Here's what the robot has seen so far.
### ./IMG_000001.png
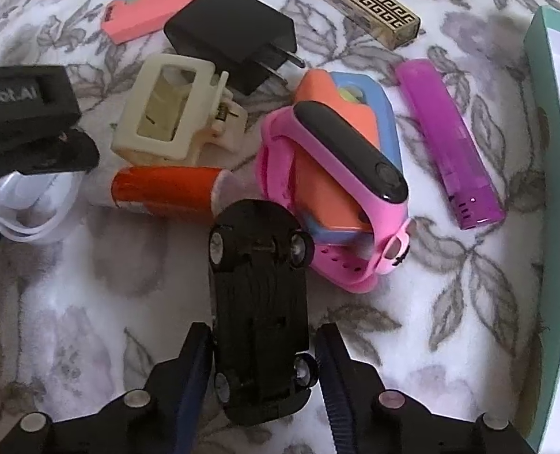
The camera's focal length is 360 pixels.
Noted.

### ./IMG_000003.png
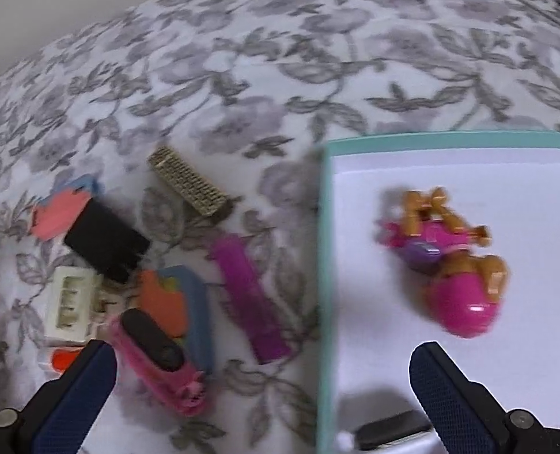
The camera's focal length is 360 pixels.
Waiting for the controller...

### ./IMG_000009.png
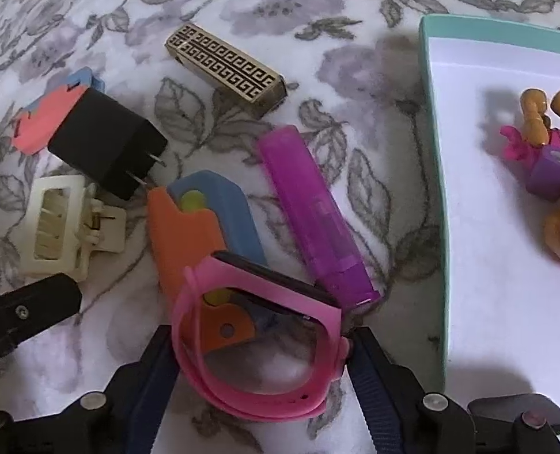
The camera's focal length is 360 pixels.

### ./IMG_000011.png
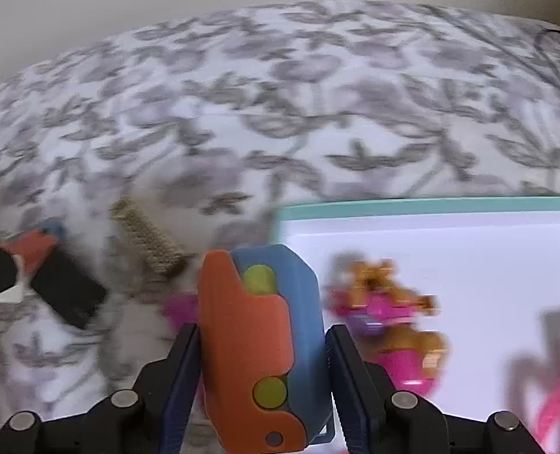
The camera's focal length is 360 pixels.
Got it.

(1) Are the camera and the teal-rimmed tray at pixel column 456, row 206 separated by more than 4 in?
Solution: Yes
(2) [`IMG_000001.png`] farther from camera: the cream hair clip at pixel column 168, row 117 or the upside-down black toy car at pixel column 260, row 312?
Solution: The cream hair clip
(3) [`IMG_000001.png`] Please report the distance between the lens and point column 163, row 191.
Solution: 5.2 in
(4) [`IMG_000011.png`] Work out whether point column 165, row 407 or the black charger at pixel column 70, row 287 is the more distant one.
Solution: The black charger at pixel column 70, row 287
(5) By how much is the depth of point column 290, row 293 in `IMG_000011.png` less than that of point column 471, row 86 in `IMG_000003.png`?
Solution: 4.9 in
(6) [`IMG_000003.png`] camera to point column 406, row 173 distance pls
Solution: 8.5 in
